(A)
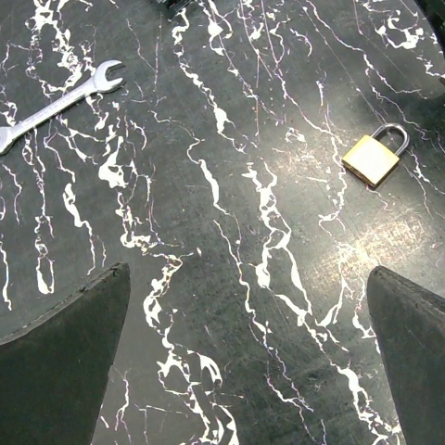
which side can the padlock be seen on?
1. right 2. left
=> 1
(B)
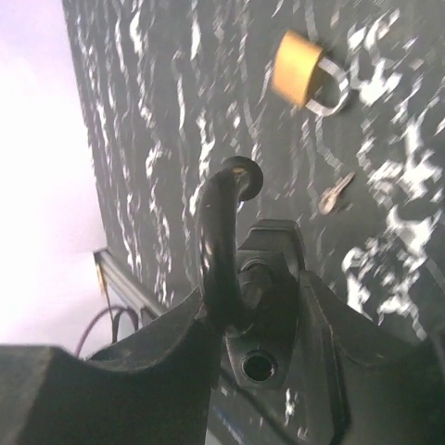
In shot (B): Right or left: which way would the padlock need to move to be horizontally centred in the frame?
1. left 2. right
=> 1
